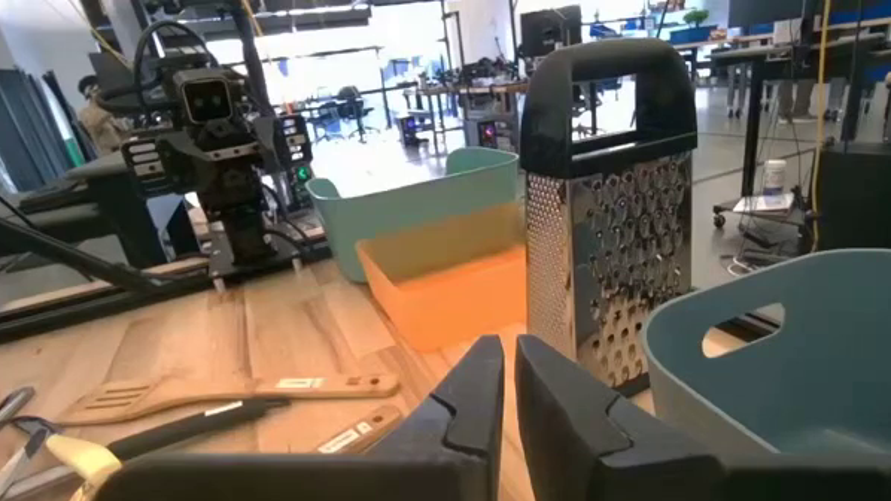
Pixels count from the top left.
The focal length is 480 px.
[request] how much to nudge the hand left or right for the blue bin seen at (830, 388)
I need it in cm.
[reply] 20.7 right
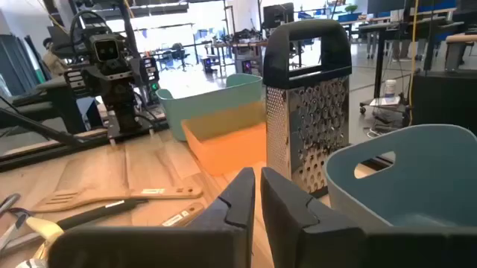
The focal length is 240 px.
[request] how much to nudge the hand left or right for the blue bin seen at (418, 193)
I need it in cm.
[reply] 20.7 right
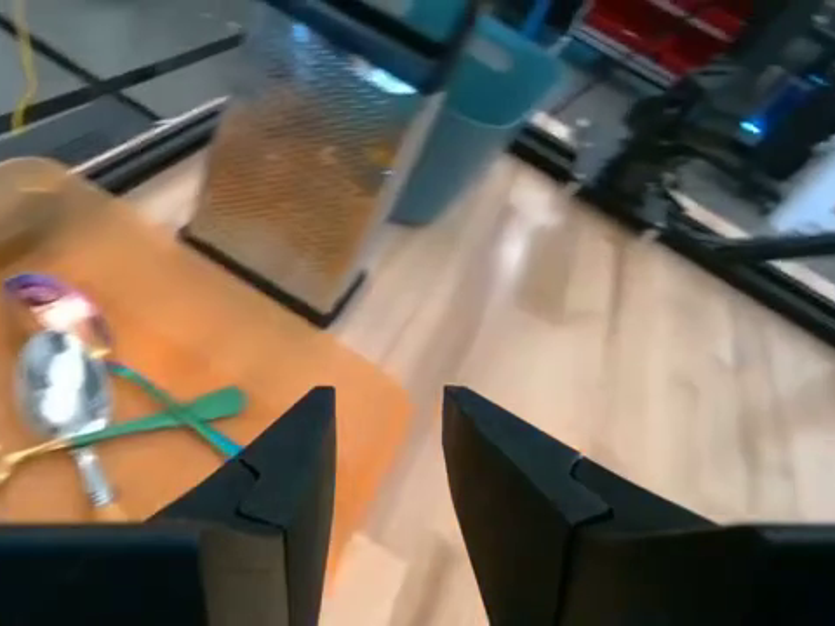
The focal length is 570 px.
[request] how much to nudge the hand left or right for the silver spoon seen at (63, 392)
I need it in cm.
[reply] 14.7 left
